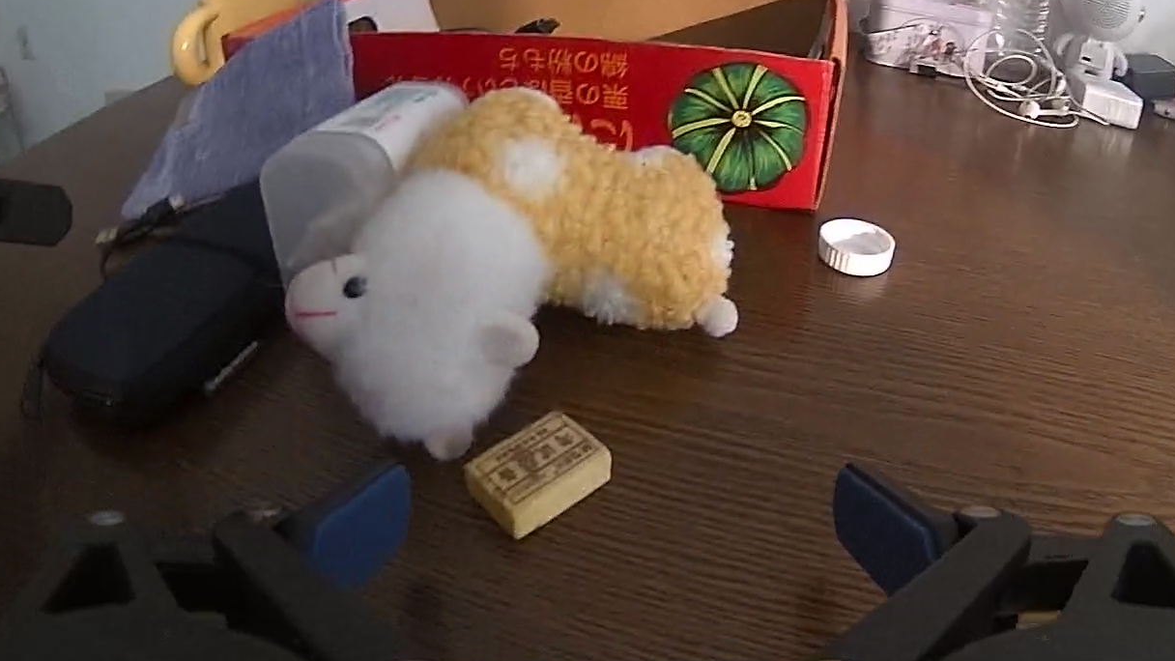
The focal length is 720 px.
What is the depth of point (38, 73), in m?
1.184
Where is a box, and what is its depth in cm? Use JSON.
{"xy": [718, 67], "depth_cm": 28.2}
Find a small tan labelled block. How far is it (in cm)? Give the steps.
Location: (552, 464)
Opposite edges: (484, 507), (595, 437)
Size in pixels = √((595 - 484)² + (507 - 437)²) = 131 px
Real size ≈ 3.4 cm
Distance = focal length × real size / size in pixels = 720 × 3.4 / 131 = 18.7 cm
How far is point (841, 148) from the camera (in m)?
0.383
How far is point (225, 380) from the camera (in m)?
0.213
